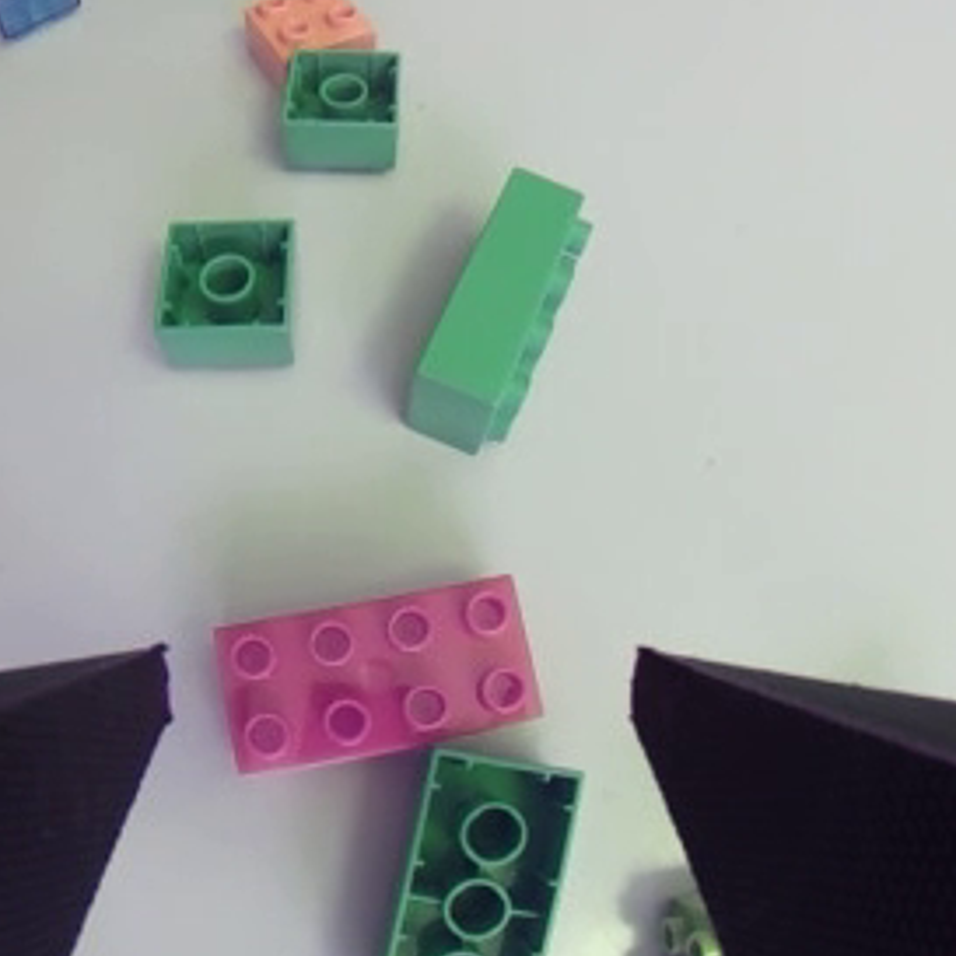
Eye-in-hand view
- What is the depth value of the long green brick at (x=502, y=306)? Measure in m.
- I'd say 0.171 meters.
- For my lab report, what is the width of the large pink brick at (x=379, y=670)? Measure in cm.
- Looks like 3.1 centimeters.
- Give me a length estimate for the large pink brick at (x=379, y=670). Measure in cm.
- I'd guess 6.3 centimeters.
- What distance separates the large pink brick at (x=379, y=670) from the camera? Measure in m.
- Roughly 0.156 meters from the viewpoint.
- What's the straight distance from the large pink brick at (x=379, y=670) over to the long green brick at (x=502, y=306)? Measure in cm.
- Around 8.2 centimeters, point to point.
